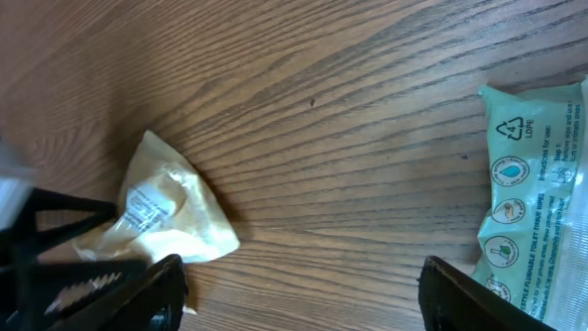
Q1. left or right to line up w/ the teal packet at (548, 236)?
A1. Right

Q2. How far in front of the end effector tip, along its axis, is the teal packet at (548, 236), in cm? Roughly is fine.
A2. 3cm

